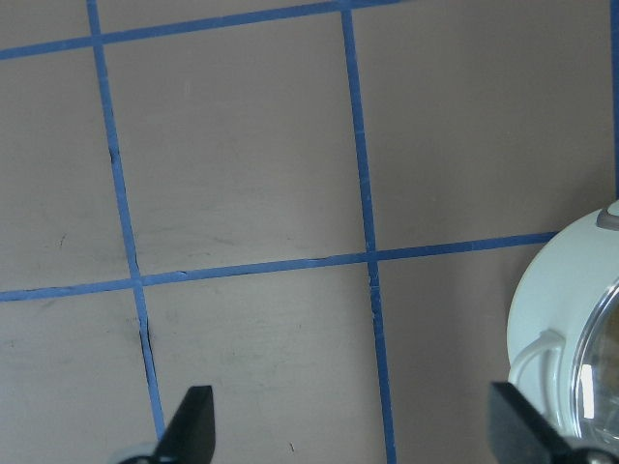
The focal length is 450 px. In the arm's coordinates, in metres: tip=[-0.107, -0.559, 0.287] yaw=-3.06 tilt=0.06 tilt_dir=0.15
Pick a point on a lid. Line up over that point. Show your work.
Lid: pixel (604, 420)
Going straight down, the gripper lands at: (341, 260)
Gap right in the picture ≈ 0.215 m
Gap up in the picture ≈ -0.119 m
Picture right, in the arm's axes = (cos(yaw), sin(yaw)) = (cos(-3.06), sin(-3.06)) = (-0.997, -0.082)
Picture up, in the arm's axes = (-sin(yaw), cos(yaw)) = (0.082, -0.997)
Move = gap right × picture right + gap up × picture up = 0.215 × (-0.997, -0.082) + (-0.119) × (0.082, -0.997) = (-0.224, 0.101) m
New position = tip + move = (-0.107, -0.559) + (-0.224, 0.101) = (-0.331, -0.458) m
Distance to move = √((-0.224)² + 0.101²) = 0.246 m
Lined up to begin with (within 0.02 m)? 0.246 ≥ 0.02, so no
